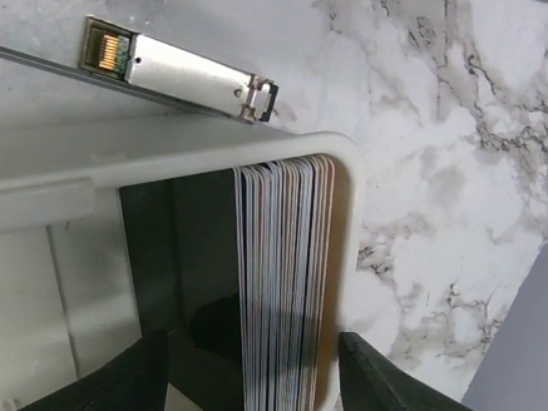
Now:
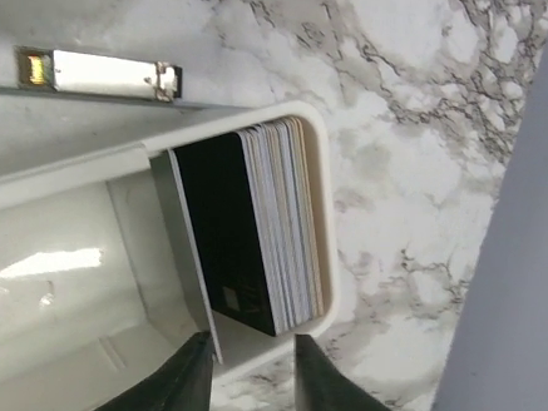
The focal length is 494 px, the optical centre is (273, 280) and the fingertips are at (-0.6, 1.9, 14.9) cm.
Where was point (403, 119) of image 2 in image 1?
[486, 144]
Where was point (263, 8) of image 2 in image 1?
out of view
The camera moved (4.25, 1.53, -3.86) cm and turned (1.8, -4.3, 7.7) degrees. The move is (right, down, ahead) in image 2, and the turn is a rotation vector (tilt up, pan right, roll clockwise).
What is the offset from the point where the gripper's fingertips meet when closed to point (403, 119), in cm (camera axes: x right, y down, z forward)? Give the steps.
Same point in image 1: (486, 144)
Lens distortion: small
Without the rotation = (486, 144) rotated by (-1.8, 4.3, -7.7) degrees = (509, 126)
Parallax in x = 509 - 403 = 106 px
Pixels from centre = 509 - 273 = 236 px
Depth = (focal length * move right - pixels from centre * move ahead) / parallax = (494 * 4.25 - 236 * (-3.86)) / 106 = (2099.5 - (-910.96)) / 106 = 3010.46 / 106 = 28.4 cm
Right of the camera = (x - centre x) * depth / focal length = (403 - 273) * 28.4 / 494 = 7.5 cm
Down from the camera = (y - centre y) * depth / focal length = (119 - 280) * 28.4 / 494 = -9.3 cm
Offset = (right, down, depth) - fingertips = (7.5, -9.3, 28.4) - (-0.6, 1.9, 14.9) = (8.1, -11.2, 13.5) cm
Between the fingers? no
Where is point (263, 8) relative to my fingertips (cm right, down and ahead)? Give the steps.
Same point in image 1: out of view, so can't triangulate
Depth by eye ~ 21.4 cm
Right of the camera ~ -0.4 cm
Down from the camera ~ -12.0 cm
Offset = (right, down, depth) - fingertips = (-0.4, -12.0, 21.4) - (-0.6, 1.9, 14.9) = (0.2, -13.9, 6.5) cm
Between the fingers? no
